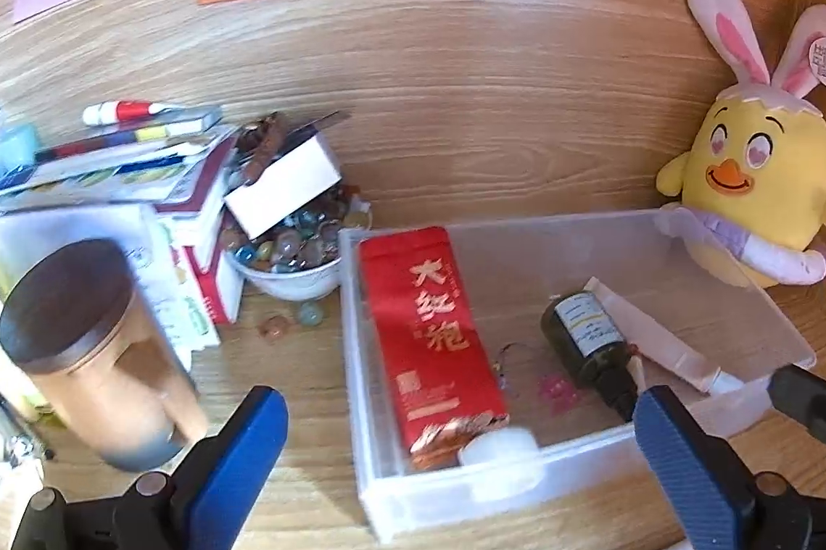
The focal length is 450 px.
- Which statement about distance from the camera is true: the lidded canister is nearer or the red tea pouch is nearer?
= the lidded canister is nearer
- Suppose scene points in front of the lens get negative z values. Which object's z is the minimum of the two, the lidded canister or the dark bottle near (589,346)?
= the dark bottle
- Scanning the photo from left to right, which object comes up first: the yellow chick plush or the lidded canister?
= the lidded canister
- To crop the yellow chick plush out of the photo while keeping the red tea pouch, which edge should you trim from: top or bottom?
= top
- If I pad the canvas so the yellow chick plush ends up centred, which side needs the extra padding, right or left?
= right
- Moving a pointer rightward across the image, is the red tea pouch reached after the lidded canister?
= yes
